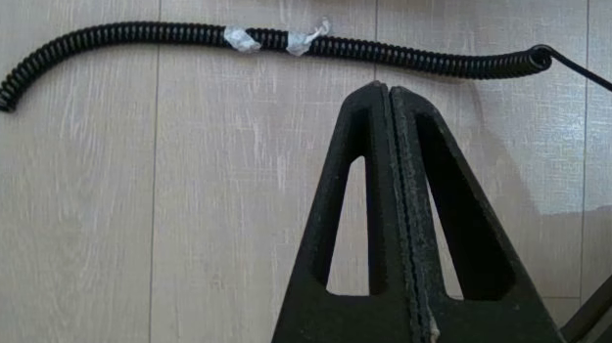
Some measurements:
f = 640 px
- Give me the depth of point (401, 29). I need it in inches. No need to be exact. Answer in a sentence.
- I'd say 24 inches.
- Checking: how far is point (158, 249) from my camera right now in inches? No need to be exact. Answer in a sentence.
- It's roughly 24 inches from the lens.
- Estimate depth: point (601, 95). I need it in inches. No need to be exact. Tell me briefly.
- About 24 inches.
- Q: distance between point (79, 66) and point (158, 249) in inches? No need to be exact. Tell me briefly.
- Estimated: 7 inches.
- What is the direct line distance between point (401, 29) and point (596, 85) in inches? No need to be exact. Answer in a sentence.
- They're about 8 inches apart.
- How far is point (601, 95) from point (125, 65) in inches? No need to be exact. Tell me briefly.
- roughly 18 inches
